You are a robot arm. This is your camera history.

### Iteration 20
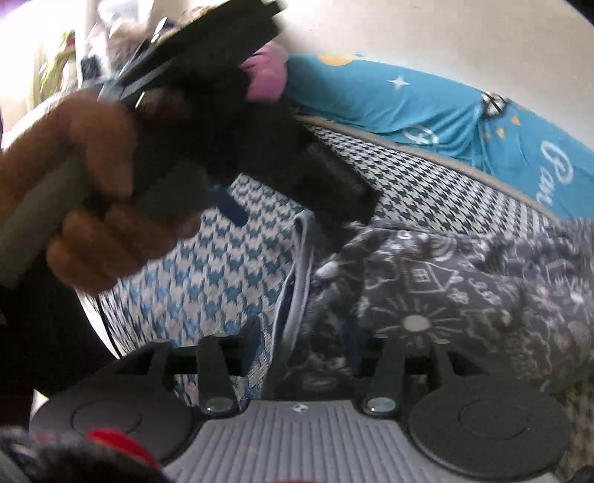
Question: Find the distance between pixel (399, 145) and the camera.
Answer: approximately 515 millimetres


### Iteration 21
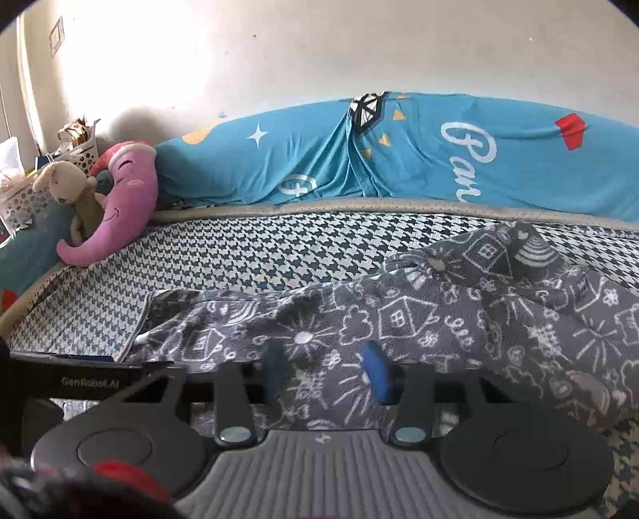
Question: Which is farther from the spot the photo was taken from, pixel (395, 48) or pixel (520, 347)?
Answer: pixel (395, 48)

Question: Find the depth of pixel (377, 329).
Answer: approximately 232 millimetres

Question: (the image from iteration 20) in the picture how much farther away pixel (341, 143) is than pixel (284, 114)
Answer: approximately 416 millimetres

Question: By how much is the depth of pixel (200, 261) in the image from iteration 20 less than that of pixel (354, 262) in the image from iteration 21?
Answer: 77 millimetres

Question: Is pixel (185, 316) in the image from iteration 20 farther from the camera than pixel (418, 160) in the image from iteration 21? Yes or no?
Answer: no

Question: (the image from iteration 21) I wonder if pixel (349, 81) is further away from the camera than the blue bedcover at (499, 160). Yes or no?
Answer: yes

